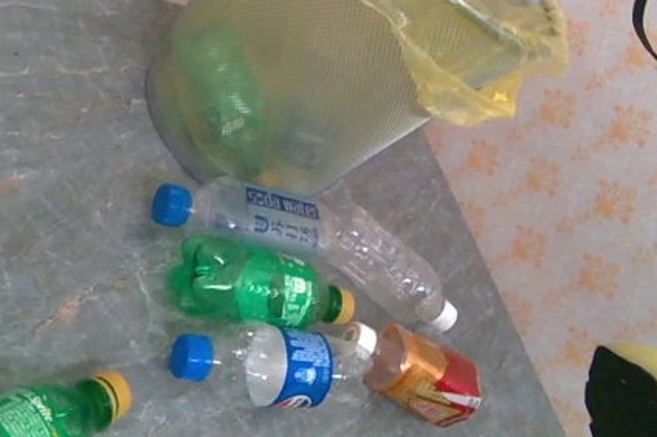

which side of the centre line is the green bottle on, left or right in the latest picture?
left
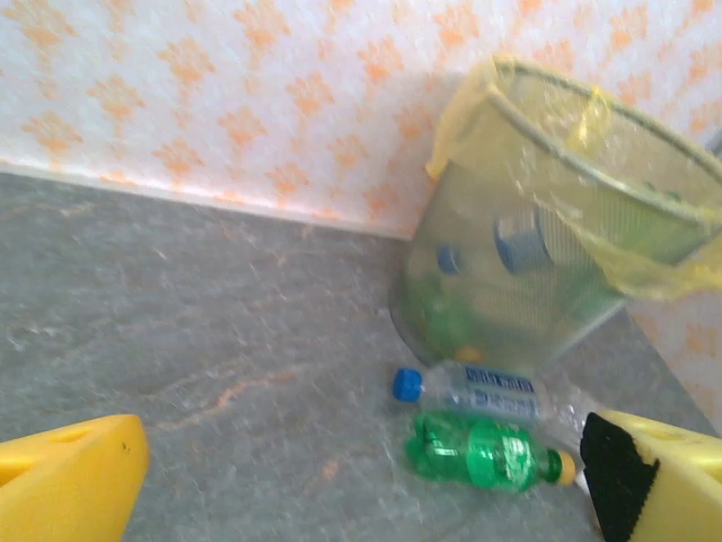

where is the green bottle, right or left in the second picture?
right
